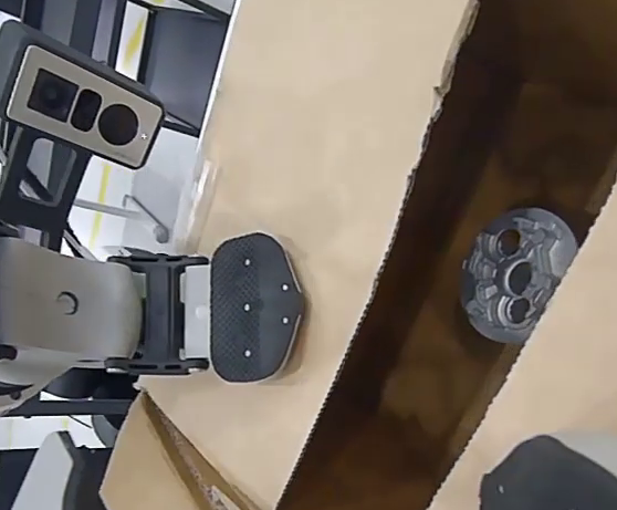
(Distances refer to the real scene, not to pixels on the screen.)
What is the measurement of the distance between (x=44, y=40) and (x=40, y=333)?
11.7 centimetres

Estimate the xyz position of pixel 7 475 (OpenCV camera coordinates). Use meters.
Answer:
(-0.468, 0.342, 0.811)

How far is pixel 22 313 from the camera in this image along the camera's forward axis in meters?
0.20

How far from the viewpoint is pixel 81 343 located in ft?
0.70

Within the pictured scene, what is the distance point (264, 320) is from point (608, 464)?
148mm

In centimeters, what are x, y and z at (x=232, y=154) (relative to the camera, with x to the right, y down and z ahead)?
(-3.3, -3.9, 25.1)

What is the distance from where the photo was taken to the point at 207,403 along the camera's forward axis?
247 millimetres

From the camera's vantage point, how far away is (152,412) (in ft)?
0.91

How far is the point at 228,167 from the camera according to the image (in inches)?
9.98

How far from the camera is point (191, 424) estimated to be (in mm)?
254

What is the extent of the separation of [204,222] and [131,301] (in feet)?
0.19

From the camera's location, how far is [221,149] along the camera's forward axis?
259 mm

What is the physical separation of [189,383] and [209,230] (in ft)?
0.24

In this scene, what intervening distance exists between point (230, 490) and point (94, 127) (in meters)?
0.17

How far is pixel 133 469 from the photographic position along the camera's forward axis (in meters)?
0.27

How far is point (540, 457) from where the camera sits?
0.08 m

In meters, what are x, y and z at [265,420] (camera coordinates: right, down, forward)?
(-0.019, 0.071, 0.215)
